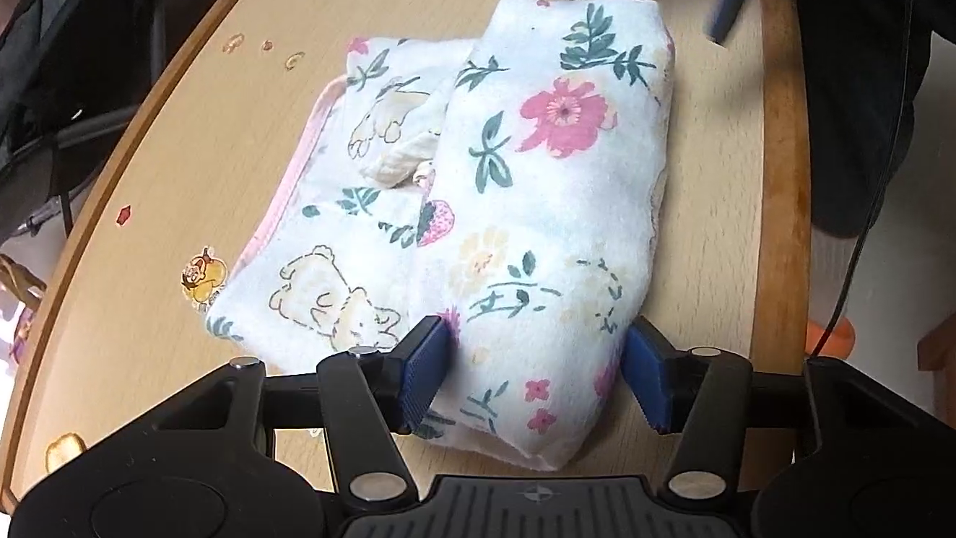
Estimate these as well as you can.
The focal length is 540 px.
Question: If this photo were rotated 360 degrees, which side would the dark stroller be on, right or left?
Options: right | left
Answer: left

Question: If the dark stroller gets towed away from the middle of the image, which side goes last, left or right?
Options: left | right
Answer: right

